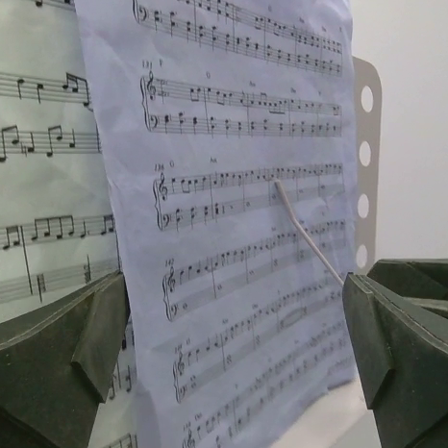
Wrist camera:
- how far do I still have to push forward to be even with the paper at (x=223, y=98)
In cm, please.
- Around 9.9 centimeters forward.
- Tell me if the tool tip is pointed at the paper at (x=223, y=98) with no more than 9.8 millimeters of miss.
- No
